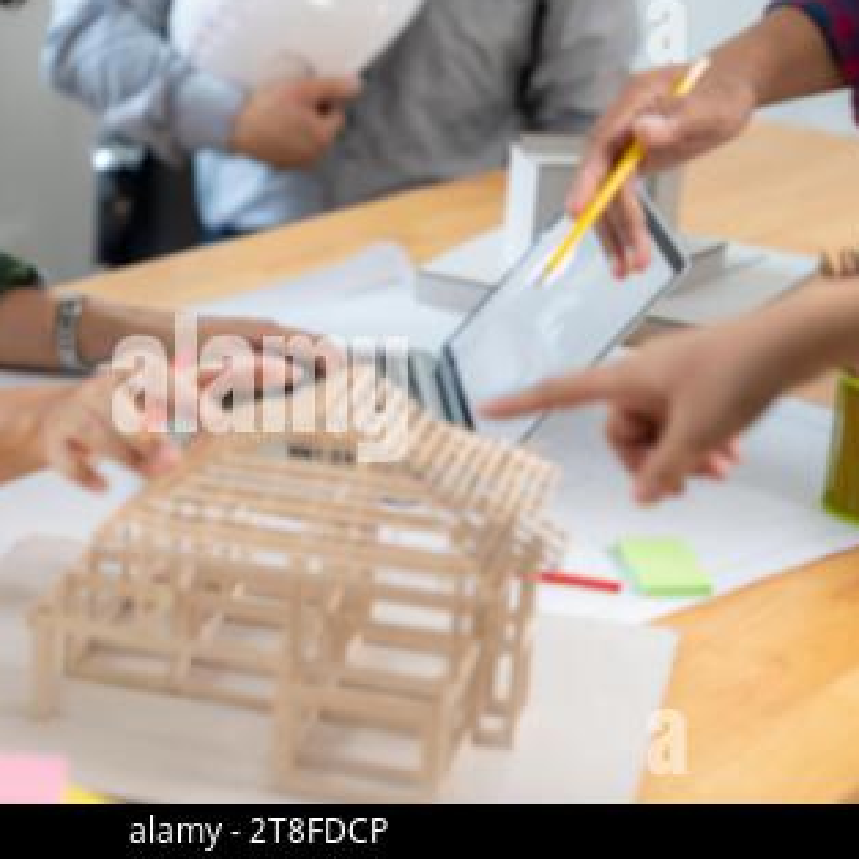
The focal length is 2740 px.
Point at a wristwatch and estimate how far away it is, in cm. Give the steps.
Position in the image: (69, 335)
Opposite edges: (67, 294), (72, 373)
Size in pixels = sqrt((72 - 67)^2 + (373 - 294)^2) = 79 px
Physical size: about 5.8 cm
Distance from the camera = focal length * physical size / size in pixels = 2740 * 5.8 / 79 = 201.2 cm
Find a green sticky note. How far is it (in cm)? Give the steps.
Position in the image: (666, 567)
Opposite edges: (619, 548), (712, 589)
Size in pixels = sqrt((712 - 619)^2 + (589 - 548)^2) = 102 px
Physical size: about 6.3 cm
Distance from the camera = focal length * physical size / size in pixels = 2740 * 6.3 / 102 = 169.2 cm
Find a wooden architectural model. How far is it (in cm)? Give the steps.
Position in the image: (321, 600)
Opposite edges: (31, 616), (534, 589)
Size in pixels = sqrt((534 - 31)^2 + (616 - 589)^2) = 504 px
Physical size: about 26.9 cm
Distance from the camera = focal length * physical size / size in pixels = 2740 * 26.9 / 504 = 146.2 cm
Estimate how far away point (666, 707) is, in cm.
153.5
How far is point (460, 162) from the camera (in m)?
2.68
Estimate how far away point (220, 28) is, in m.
2.40
